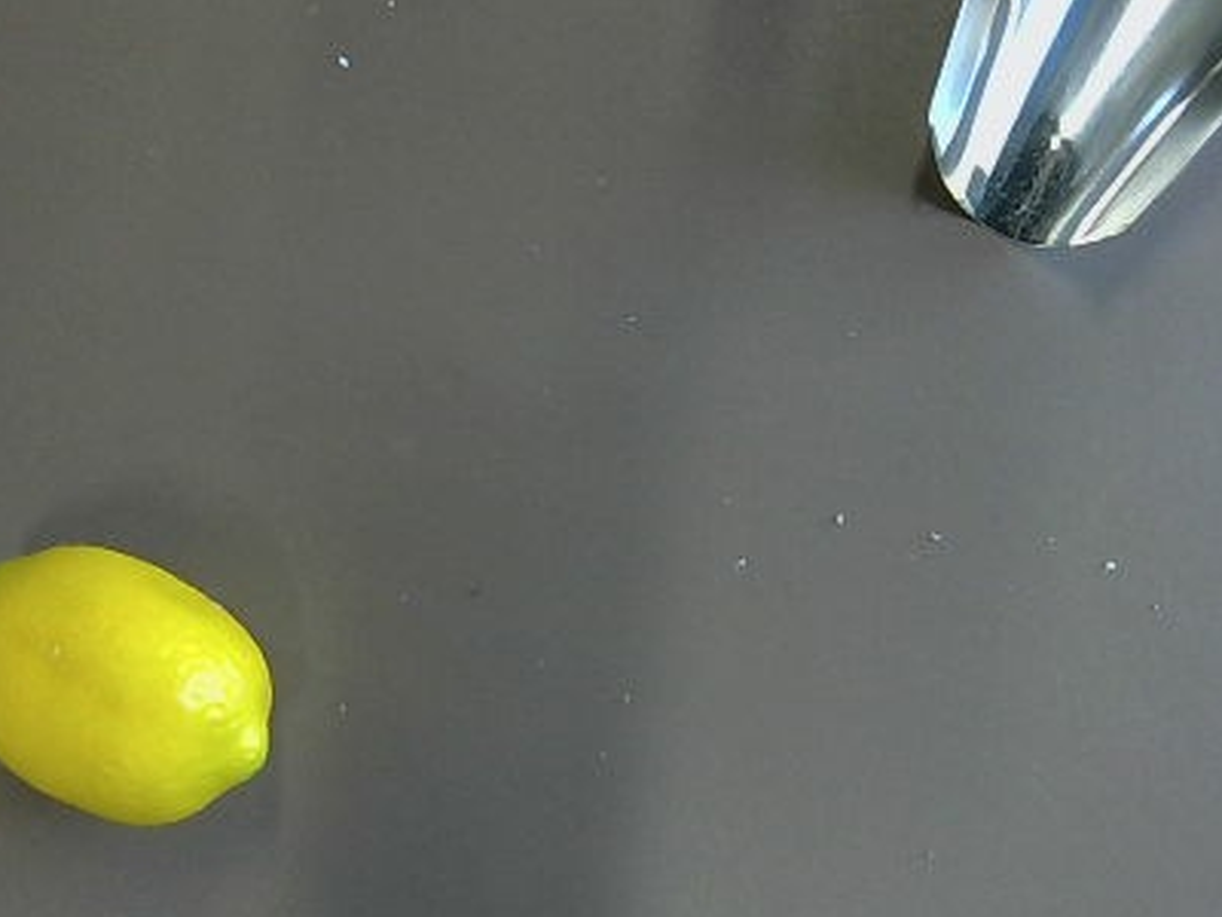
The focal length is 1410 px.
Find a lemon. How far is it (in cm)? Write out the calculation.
Pixel: (114, 686)
Endpoints: (54, 796), (166, 572)
Apparent span = √((166 - 54)² + (796 - 572)²) = 250 px
True span ≈ 6.2 cm
Depth = focal length × true span / apparent span = 1410 × 6.2 / 250 = 35.0 cm
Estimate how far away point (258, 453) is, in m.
0.414
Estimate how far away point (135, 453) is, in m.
0.415
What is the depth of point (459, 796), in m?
0.404
